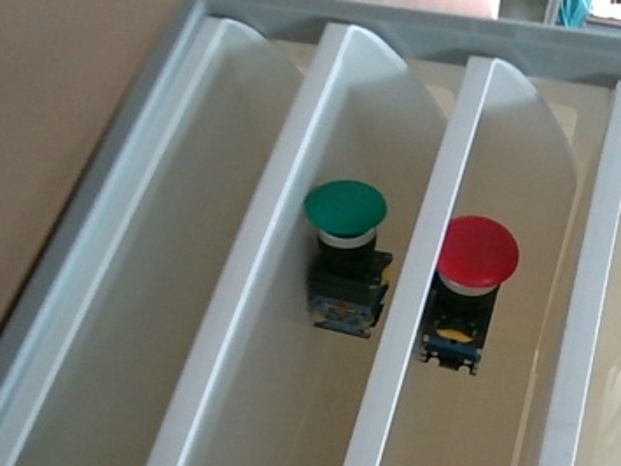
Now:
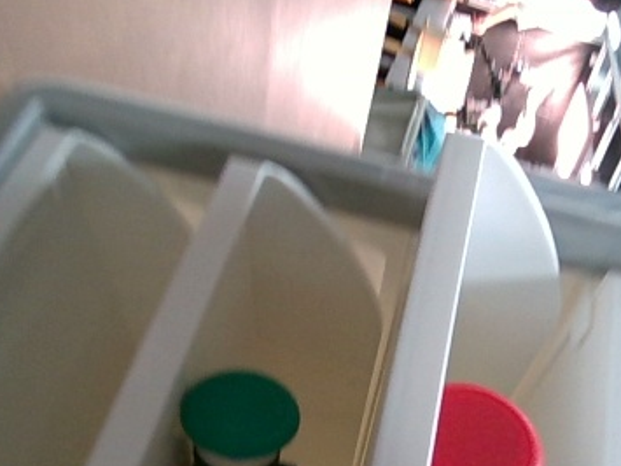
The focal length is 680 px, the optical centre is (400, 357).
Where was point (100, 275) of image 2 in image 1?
[251, 131]
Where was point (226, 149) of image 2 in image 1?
[325, 19]
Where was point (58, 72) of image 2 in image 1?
out of view
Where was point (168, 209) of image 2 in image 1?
[292, 71]
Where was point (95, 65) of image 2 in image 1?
out of view
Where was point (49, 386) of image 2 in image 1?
[224, 211]
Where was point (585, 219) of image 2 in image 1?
[596, 42]
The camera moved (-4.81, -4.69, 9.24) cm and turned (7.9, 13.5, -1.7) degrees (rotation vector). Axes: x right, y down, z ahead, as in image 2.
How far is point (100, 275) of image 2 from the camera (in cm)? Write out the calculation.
Match in image 1: (251, 131)
Lens distortion: small
With the camera's turn undone = (251, 131) rotated by (-7.9, -13.5, 1.7) degrees = (86, 211)
Parallax in y = 211 - 275 = -64 px
Pixels from centre = 211 - 357 = -146 px
Depth = (focal length * move down - pixels from centre * move ahead) / parallax = (680 * (-4.69) - (-146) * 9.24) / (-64) = (-3189.2 - (-1349.04)) / (-64) = -1840.16 / (-64) = 28.8 cm
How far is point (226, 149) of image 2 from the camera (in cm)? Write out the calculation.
Match in image 1: (325, 19)
Lens distortion: small
With the camera's turn undone = (325, 19) rotated by (-7.9, -13.5, 1.7) degrees = (174, 111)
Parallax in x = 174 - 226 = -52 px
Pixels from centre = 174 - 400 = -226 px
Depth = (focal length * move right - pixels from centre * move ahead) / parallax = (680 * (-4.81) - (-226) * 9.24) / (-52) = (-3270.8 - (-2088.24)) / (-52) = -1182.56 / (-52) = 22.7 cm
